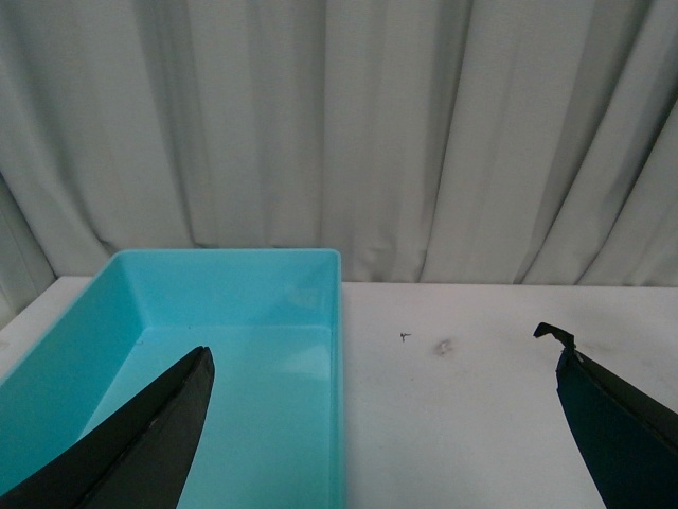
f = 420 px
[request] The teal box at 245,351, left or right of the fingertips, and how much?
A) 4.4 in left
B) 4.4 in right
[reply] A) 4.4 in left
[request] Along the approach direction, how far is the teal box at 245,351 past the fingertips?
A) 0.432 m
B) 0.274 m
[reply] B) 0.274 m
